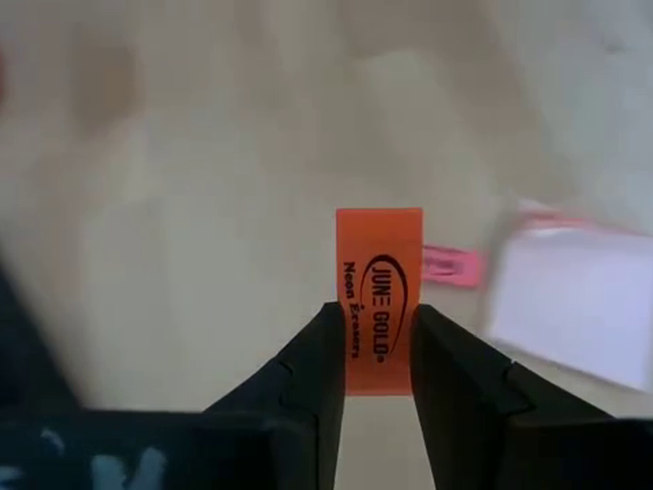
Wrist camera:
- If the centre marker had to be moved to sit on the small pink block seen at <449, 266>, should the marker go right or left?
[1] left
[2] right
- [2]
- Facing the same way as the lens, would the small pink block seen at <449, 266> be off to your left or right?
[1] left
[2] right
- [2]
